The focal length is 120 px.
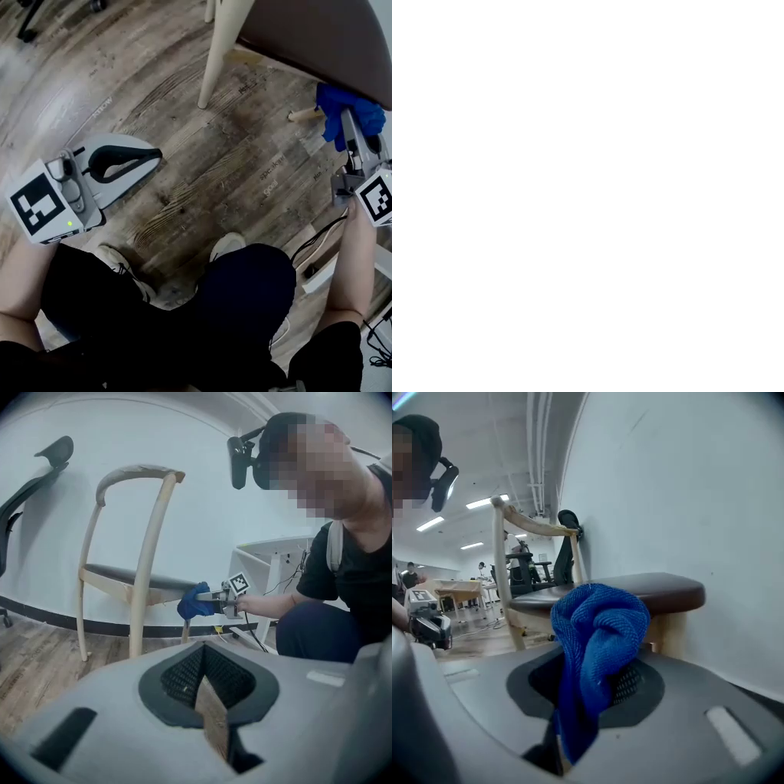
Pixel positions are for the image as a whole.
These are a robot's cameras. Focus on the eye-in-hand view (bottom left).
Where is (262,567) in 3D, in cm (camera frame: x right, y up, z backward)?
(70.9, 21.5, -110.6)

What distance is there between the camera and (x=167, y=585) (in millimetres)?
296

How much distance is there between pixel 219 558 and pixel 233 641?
69.1 cm

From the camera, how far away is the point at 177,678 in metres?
0.067

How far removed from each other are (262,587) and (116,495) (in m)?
1.484

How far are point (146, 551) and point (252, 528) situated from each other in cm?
112.0

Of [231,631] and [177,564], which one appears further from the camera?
[231,631]

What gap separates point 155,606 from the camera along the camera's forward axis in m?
0.717

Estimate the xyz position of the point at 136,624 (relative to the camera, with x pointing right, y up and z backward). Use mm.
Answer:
(-123, -74, -216)

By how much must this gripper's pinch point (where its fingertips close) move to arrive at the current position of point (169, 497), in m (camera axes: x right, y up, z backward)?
(-0.069, 0.243, -0.096)

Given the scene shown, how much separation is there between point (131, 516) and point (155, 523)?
0.571 m

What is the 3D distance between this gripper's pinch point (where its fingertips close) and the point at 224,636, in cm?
94.7

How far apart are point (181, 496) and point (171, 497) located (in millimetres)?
74

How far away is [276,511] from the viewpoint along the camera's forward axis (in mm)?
1131

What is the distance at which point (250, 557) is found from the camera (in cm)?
98.9

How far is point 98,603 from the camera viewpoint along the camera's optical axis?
0.568 meters

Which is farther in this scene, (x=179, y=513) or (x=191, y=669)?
(x=179, y=513)

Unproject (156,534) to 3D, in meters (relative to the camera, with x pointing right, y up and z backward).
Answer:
(-0.078, 0.105, -0.209)

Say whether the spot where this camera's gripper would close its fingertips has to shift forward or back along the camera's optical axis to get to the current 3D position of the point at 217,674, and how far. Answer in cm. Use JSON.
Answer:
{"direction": "back", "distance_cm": 2.7}

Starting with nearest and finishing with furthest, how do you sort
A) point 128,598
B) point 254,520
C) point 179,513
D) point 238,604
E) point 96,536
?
1. point 128,598
2. point 238,604
3. point 96,536
4. point 179,513
5. point 254,520

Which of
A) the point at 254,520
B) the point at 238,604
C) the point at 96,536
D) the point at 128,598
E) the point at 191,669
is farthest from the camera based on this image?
the point at 254,520

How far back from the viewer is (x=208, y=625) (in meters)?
0.909

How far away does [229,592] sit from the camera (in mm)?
385

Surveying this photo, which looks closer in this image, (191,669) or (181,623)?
(191,669)

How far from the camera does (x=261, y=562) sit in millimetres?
1065

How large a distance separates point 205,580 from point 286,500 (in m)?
1.911

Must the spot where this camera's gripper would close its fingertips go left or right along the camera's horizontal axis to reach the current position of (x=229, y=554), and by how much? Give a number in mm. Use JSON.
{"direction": "right", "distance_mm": 267}
